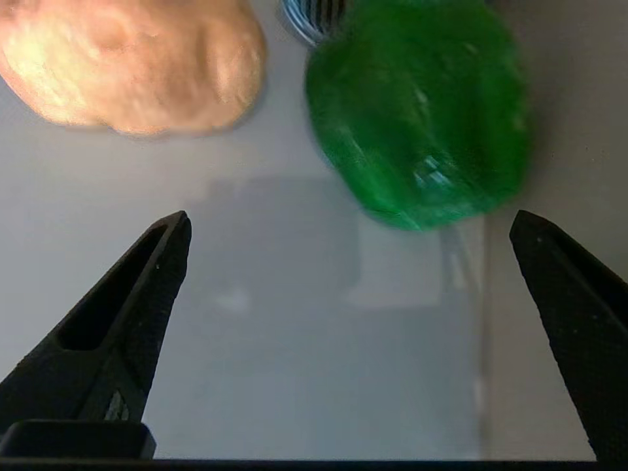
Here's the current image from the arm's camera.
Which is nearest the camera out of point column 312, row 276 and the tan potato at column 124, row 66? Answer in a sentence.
That's the tan potato at column 124, row 66.
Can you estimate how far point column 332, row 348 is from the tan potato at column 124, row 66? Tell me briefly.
About 5.1 inches, straight-line.
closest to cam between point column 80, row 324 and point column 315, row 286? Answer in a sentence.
I'd say point column 80, row 324.
